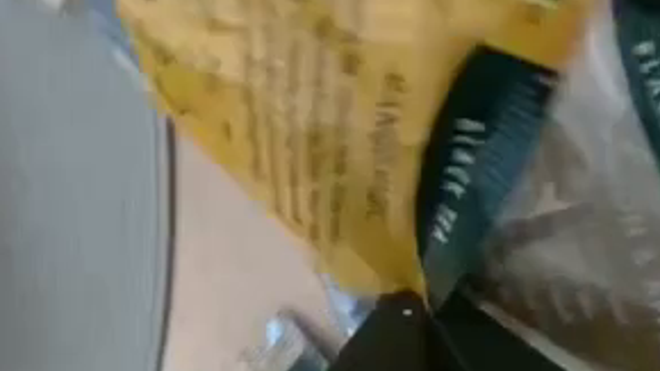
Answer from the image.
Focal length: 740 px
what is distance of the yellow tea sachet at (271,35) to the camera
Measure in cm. 11.0
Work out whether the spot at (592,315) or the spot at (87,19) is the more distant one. spot at (87,19)
